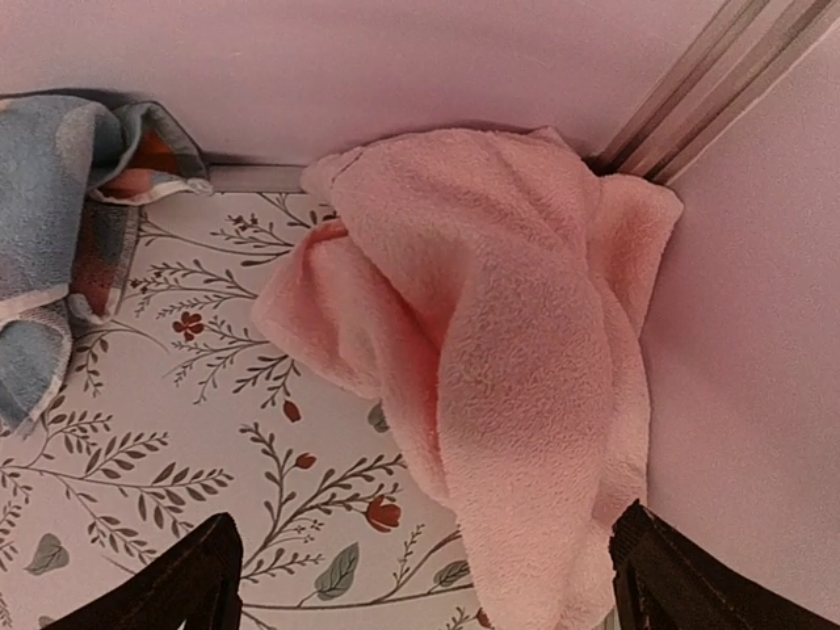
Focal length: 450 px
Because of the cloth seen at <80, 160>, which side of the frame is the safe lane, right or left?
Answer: right
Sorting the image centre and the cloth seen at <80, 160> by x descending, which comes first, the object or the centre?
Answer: the centre
